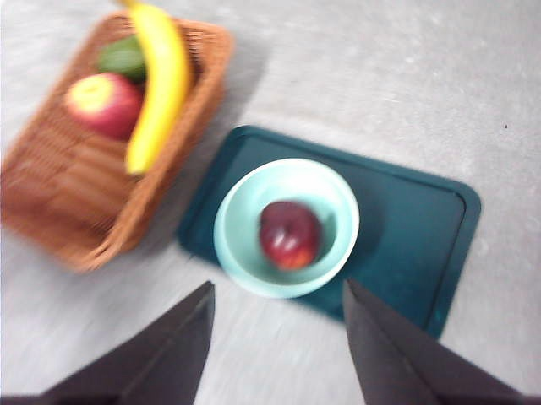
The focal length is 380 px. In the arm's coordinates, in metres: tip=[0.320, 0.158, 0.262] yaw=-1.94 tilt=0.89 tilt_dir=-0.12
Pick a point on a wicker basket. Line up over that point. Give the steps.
Wicker basket: at (94, 180)
Going straight down, the gripper lands at: (353, 360)
Error right in the picture ~ -0.280 m
Error up in the picture ~ 0.194 m
Picture right, in the arm's axes = (cos(yaw), sin(yaw)) = (cos(-1.94), sin(-1.94)) = (-0.361, -0.933)
Picture up, in the arm's axes = (-sin(yaw), cos(yaw)) = (0.933, -0.361)
Move = error right * picture right + error up * picture up = -0.280 * (-0.361, -0.933) + 0.194 * (0.933, -0.361) = (0.282, 0.191) m
New position = tip + move = (0.320, 0.158) + (0.282, 0.191) = (0.602, 0.349) m
Distance to move = sqrt(0.282**2 + 0.191**2) = 0.341 m
Lined up already (within 0.02 m)? 0.341 >= 0.02, so no
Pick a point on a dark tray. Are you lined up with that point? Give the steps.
Dark tray: at (416, 224)
Going straight down, the gripper lands at: (353, 360)
Error right in the picture ~ 0.067 m
Error up in the picture ~ 0.113 m
Picture right, in the arm's axes = (cos(yaw), sin(yaw)) = (cos(-1.94), sin(-1.94)) = (-0.361, -0.933)
Picture up, in the arm's axes = (-sin(yaw), cos(yaw)) = (0.933, -0.361)
Move = error right * picture right + error up * picture up = 0.067 * (-0.361, -0.933) + 0.113 * (0.933, -0.361) = (0.081, -0.103) m
New position = tip + move = (0.320, 0.158) + (0.081, -0.103) = (0.401, 0.055) m
Distance to move = sqrt(0.081**2 + (-0.103)**2) = 0.131 m
Lined up (within 0.02 m)? 0.131 >= 0.02, so no
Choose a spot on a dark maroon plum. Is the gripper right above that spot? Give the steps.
Dark maroon plum: at (289, 234)
Going straight down, the gripper lands at: (353, 360)
Error right in the picture ~ -0.039 m
Error up in the picture ~ 0.092 m
Picture right, in the arm's axes = (cos(yaw), sin(yaw)) = (cos(-1.94), sin(-1.94)) = (-0.361, -0.933)
Picture up, in the arm's axes = (-sin(yaw), cos(yaw)) = (0.933, -0.361)
Move = error right * picture right + error up * picture up = -0.039 * (-0.361, -0.933) + 0.092 * (0.933, -0.361) = (0.100, 0.003) m
New position = tip + move = (0.320, 0.158) + (0.100, 0.003) = (0.420, 0.161) m
Distance to move = sqrt(0.100**2 + 0.003**2) = 0.100 m
Lined up (within 0.02 m)? 0.100 >= 0.02, so no
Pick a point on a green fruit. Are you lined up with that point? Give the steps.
Green fruit: at (123, 59)
Going straight down, the gripper lands at: (353, 360)
Error right in the picture ~ -0.219 m
Error up in the picture ~ 0.306 m
Picture right, in the arm's axes = (cos(yaw), sin(yaw)) = (cos(-1.94), sin(-1.94)) = (-0.361, -0.933)
Picture up, in the arm's axes = (-sin(yaw), cos(yaw)) = (0.933, -0.361)
Move = error right * picture right + error up * picture up = -0.219 * (-0.361, -0.933) + 0.306 * (0.933, -0.361) = (0.365, 0.094) m
New position = tip + move = (0.320, 0.158) + (0.365, 0.094) = (0.685, 0.252) m
Distance to move = sqrt(0.365**2 + 0.094**2) = 0.377 m
Lined up (within 0.02 m)? 0.377 >= 0.02, so no
